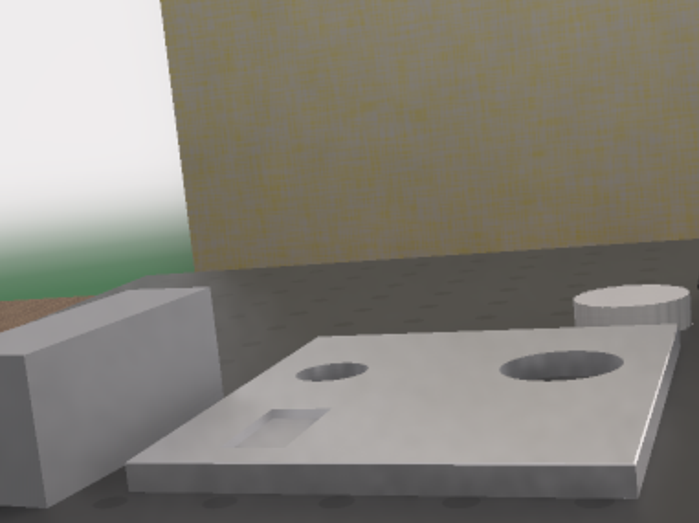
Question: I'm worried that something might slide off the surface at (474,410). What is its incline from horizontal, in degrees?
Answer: 0

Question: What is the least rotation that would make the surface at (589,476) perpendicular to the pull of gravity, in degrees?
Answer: 90

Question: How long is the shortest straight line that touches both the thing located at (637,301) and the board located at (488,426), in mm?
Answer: 18

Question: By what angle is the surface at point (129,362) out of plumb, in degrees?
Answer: 0

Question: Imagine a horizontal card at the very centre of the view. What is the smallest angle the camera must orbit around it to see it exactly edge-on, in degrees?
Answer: 8

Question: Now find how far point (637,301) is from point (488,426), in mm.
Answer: 176

